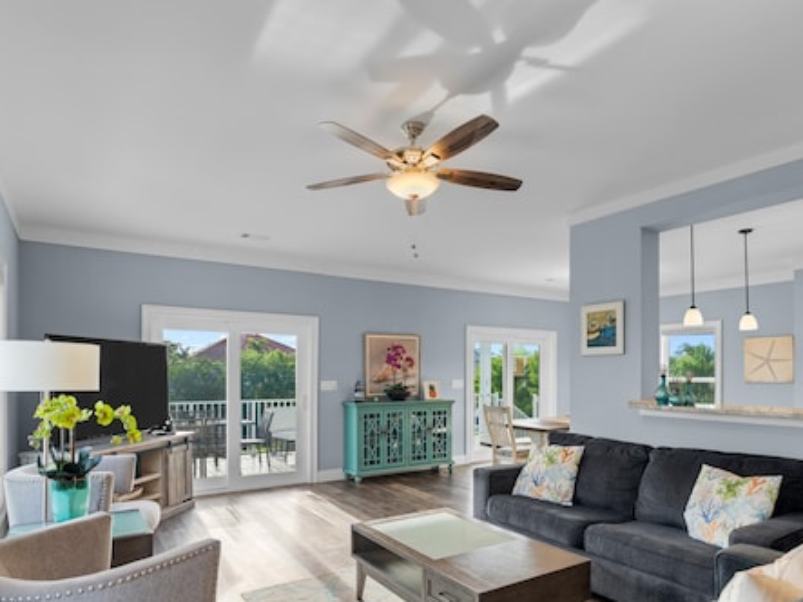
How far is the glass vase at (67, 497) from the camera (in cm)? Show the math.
Endpoints: (62, 479), (62, 522)
True size: about 18.7 cm
Apparent size = 522 - 479 = 43 px
Focal length: about 550 px
Distance = focal length * true size / apparent size = 550 * 18.7 / 43 = 239.2 cm
